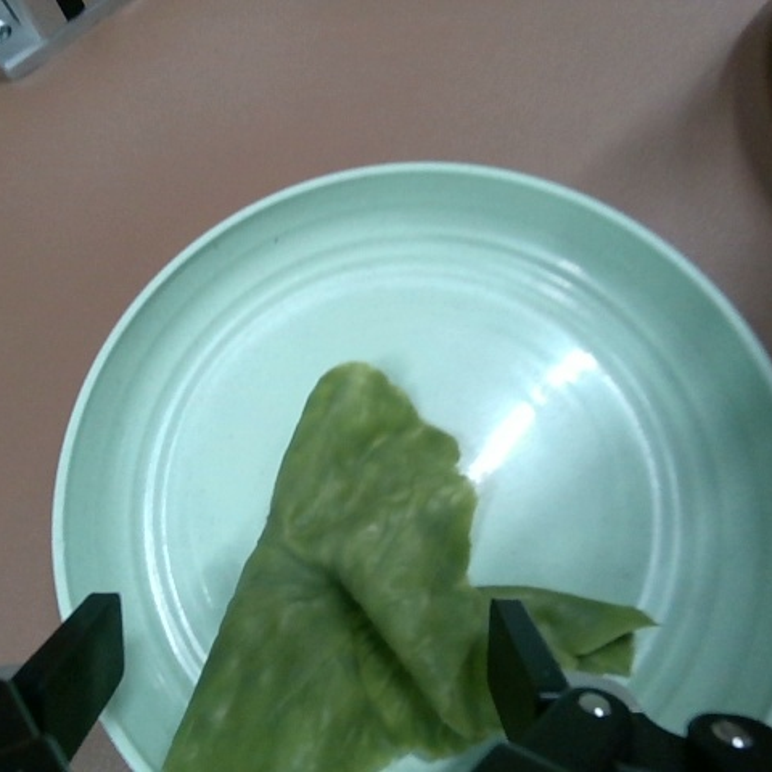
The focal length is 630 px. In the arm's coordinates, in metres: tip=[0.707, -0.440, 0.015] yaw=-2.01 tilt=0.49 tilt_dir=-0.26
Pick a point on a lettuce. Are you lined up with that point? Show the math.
Lettuce: at (364, 611)
Spot straight below the gripper: (306, 628)
Gap right in the image ≈ 0.016 m
Gap up in the image ≈ 0.004 m
Image right, in the arm's axes = (cos(yaw), sin(yaw)) = (cos(-2.01), sin(-2.01)) = (-0.425, -0.905)
Image up, in the arm's axes = (-sin(yaw), cos(yaw)) = (0.905, -0.425)
Move = gap right × image right + gap up × image up = 0.016 × (-0.425, -0.905) + 0.004 × (0.905, -0.425) = (-0.003, -0.016) m
Target = tip + move = (0.707, -0.440) + (-0.003, -0.016) = (0.704, -0.456) m
Length of the move = √((-0.003)² + (-0.016)²) = 0.016 m
Lined up (within 0.02 m)? 0.016 < 0.02, so yes
